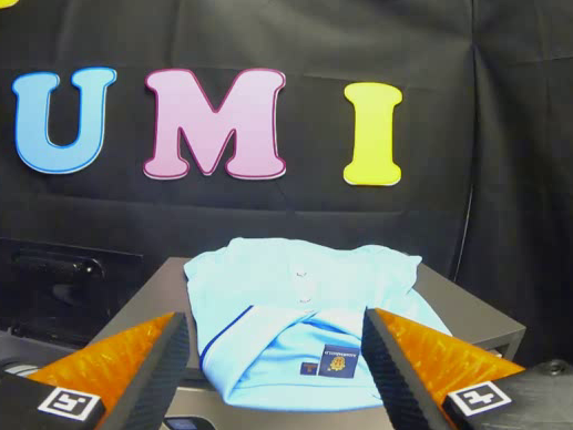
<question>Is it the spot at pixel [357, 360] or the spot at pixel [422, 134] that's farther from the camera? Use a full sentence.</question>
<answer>Ranking the spot at pixel [357, 360] and the spot at pixel [422, 134] by depth, the farther comes out as the spot at pixel [422, 134].</answer>
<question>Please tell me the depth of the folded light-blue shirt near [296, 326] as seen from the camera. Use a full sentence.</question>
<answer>The folded light-blue shirt near [296, 326] appears at a camera distance of 11.5in.</answer>
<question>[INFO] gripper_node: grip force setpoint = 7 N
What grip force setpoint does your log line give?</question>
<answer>7 N</answer>
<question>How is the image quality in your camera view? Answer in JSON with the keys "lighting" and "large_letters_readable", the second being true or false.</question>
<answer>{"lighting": "bright, with pale areas looking washed out", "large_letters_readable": true}</answer>
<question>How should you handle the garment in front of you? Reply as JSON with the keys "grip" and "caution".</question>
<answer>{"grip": "pinch a fold of the fabric gently between both fingers", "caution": "lift slowly so the cloth doesn't snag or unfold"}</answer>
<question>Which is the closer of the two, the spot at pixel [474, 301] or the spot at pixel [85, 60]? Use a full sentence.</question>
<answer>In the comparison between the spot at pixel [474, 301] and the spot at pixel [85, 60], the closer to the camera is the spot at pixel [474, 301].</answer>
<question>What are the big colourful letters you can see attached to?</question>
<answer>The letters are on the black sheet hanging in the background.</answer>
